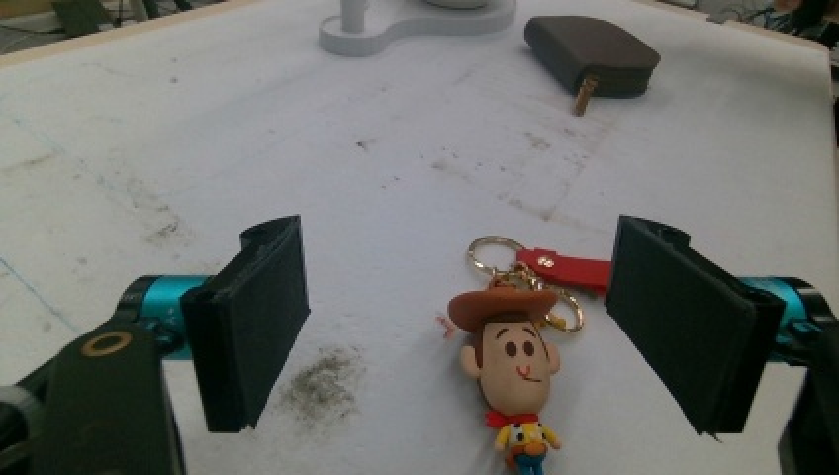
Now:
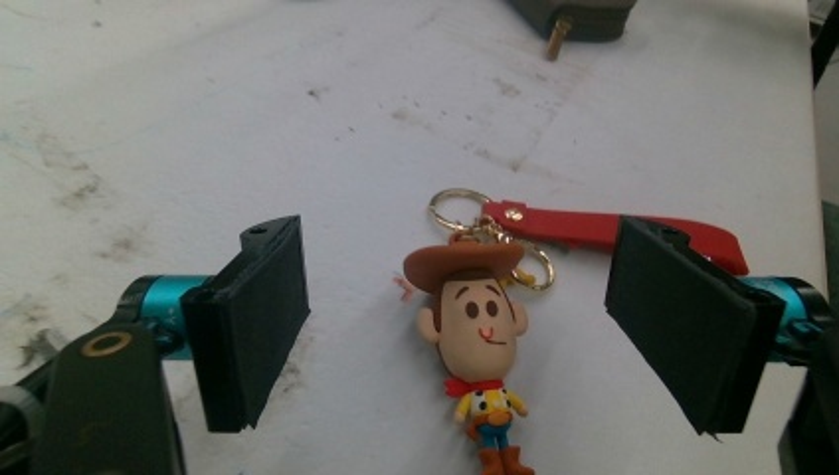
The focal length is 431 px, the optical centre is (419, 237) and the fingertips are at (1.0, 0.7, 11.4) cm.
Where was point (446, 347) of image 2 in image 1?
[486, 382]
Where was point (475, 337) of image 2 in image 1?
[513, 374]
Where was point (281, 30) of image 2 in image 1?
[332, 85]
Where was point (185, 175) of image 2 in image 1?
[251, 217]
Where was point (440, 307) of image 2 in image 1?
[481, 346]
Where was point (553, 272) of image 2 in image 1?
[582, 316]
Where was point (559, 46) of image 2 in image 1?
[586, 102]
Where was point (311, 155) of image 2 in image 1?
[361, 201]
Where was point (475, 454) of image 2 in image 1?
out of view
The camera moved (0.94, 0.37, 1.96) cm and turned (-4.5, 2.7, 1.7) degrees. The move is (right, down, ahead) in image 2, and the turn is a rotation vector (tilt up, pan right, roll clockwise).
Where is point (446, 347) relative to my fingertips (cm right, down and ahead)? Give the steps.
Match in image 1: (486, 382)
Lens distortion: small
With the camera's turn undone = (486, 382) rotated by (4.5, -2.7, -1.7) degrees = (468, 343)
Disparity in x = 468 − 446 = 22 px
Pixels from centre = 468 − 419 = 49 px
Depth = (focal length × move right − pixels from centre × move ahead) ÷ disparity = (431 × 0.94 − 49 × 1.96) ÷ 22 = (405.14 − 96.04) ÷ 22 = 309.1 ÷ 22 = 14.1 cm
Right of the camera = (x − centre x) × depth ÷ focal length = (446 − 419) × 14.1 ÷ 431 = 0.9 cm
Down from the camera = (y − centre y) × depth ÷ focal length = (347 − 237) × 14.1 ÷ 431 = 3.6 cm
From the fingertips = (right, down, depth) − fingertips = (0.9, 3.6, 14.1) − (1.0, 0.7, 11.4) = (-0.1, 2.9, 2.7) cm
Is that point where the fingertips would close? no
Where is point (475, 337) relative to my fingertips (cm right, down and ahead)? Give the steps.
Match in image 1: (513, 374)
Lens distortion: small
With the camera's turn undone = (513, 374) rotated by (4.5, -2.7, -1.7) degrees = (494, 334)
Disparity in x = 494 − 475 = 19 px
Pixels from centre = 494 − 419 = 75 px
Depth = (focal length × move right − pixels from centre × move ahead) ÷ disparity = (431 × 0.94 − 75 × 1.96) ÷ 19 = (405.14 − 147) ÷ 19 = 258.14 ÷ 19 = 13.6 cm
Right of the camera = (x − centre x) × depth ÷ focal length = (475 − 419) × 13.6 ÷ 431 = 1.8 cm
Down from the camera = (y − centre y) × depth ÷ focal length = (337 − 237) × 13.6 ÷ 431 = 3.2 cm
From the fingertips = (right, down, depth) − fingertips = (1.8, 3.2, 13.6) − (1.0, 0.7, 11.4) = (0.8, 2.5, 2.2) cm
Is that point where the fingertips would close? no
